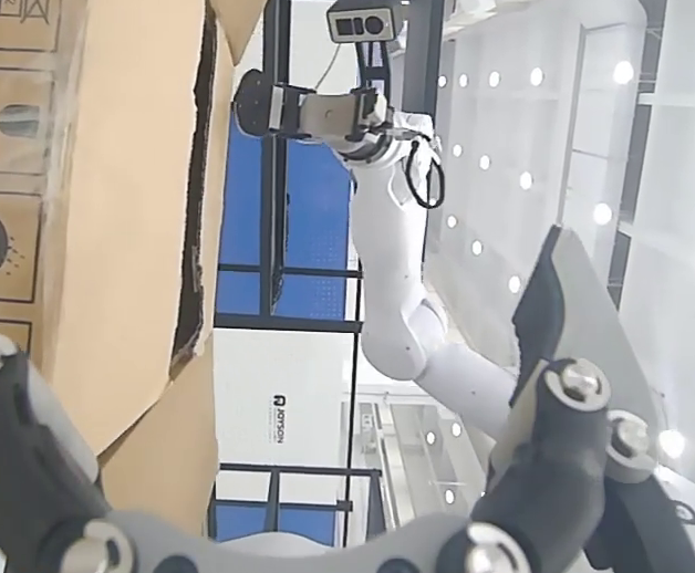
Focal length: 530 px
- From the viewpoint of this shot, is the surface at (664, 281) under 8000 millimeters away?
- Yes
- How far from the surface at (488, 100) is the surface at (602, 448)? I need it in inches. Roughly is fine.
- 281 inches
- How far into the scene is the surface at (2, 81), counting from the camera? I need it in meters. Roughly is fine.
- 0.15 meters
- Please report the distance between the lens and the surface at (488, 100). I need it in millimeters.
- 6584 millimeters
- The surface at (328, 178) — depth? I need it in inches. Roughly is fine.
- 129 inches
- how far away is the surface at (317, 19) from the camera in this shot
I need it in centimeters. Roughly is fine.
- 295 centimeters
